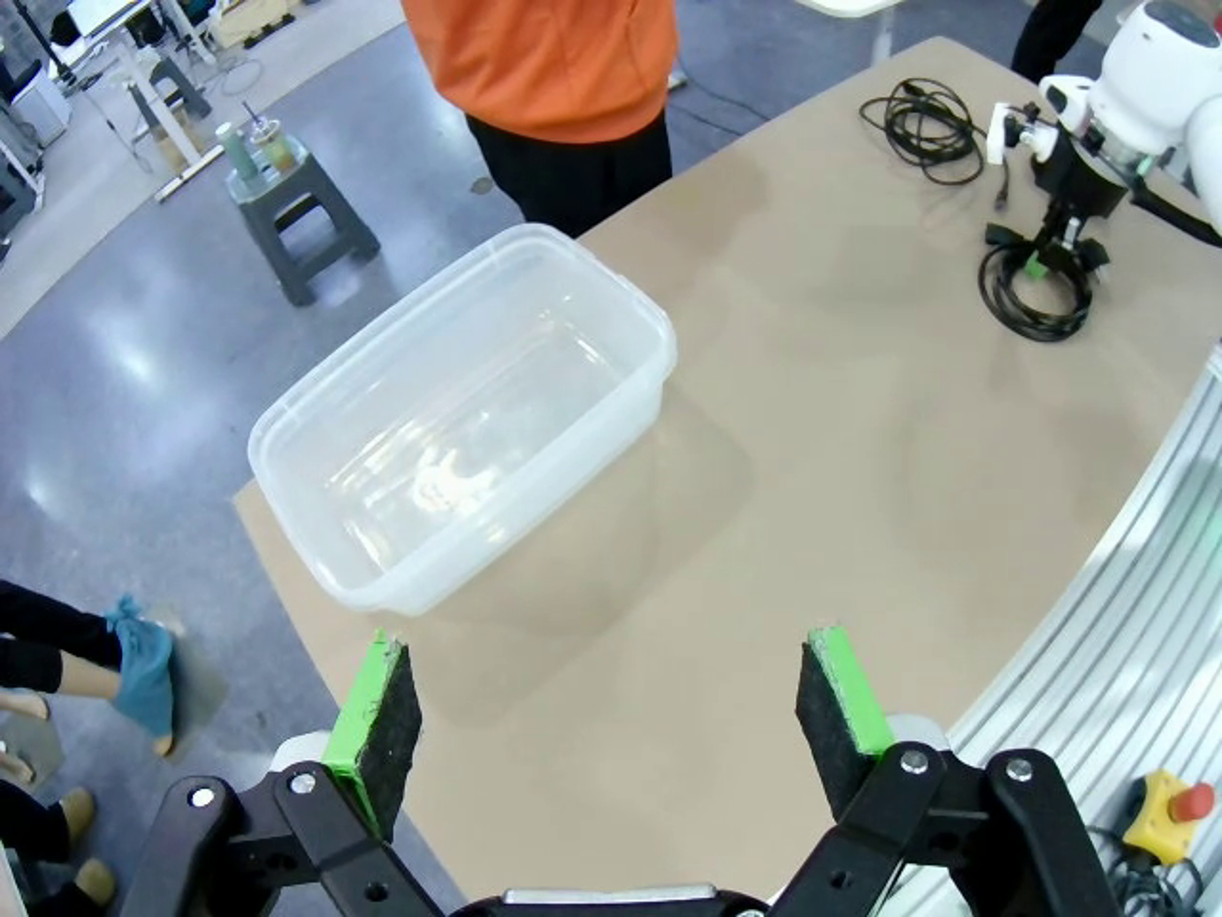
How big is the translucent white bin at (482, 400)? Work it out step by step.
Physical size ≈ 33.0 cm
Edges: (297, 549), (629, 283)
Size in pixels = √((629 − 297)² + (549 − 283)²) = 425 px
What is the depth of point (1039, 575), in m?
0.503
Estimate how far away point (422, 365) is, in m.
0.620
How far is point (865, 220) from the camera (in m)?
0.696
